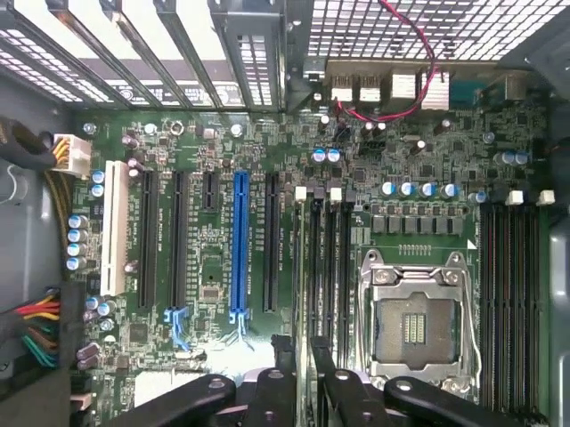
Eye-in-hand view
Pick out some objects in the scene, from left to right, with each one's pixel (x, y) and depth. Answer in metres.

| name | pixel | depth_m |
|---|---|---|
| multicolored wire bundle | [41, 318] | 0.200 |
| multicolored wire bundle | [61, 149] | 0.208 |
| white power connector | [78, 153] | 0.216 |
| white expansion slot | [116, 191] | 0.221 |
| black expansion slot | [149, 203] | 0.227 |
| black expansion slot | [179, 220] | 0.227 |
| black expansion slot | [210, 192] | 0.226 |
| blue expansion slot | [240, 241] | 0.227 |
| black expansion slot | [272, 207] | 0.232 |
| black memory slot | [297, 242] | 0.232 |
| black memory slot | [314, 223] | 0.232 |
| black memory slot | [329, 281] | 0.231 |
| black memory slot | [346, 208] | 0.222 |
| green computer motherboard | [413, 193] | 0.234 |
| black memory slot | [486, 300] | 0.227 |
| black expansion slot | [510, 302] | 0.231 |
| black memory slot | [517, 390] | 0.227 |
| black memory slot | [533, 258] | 0.231 |

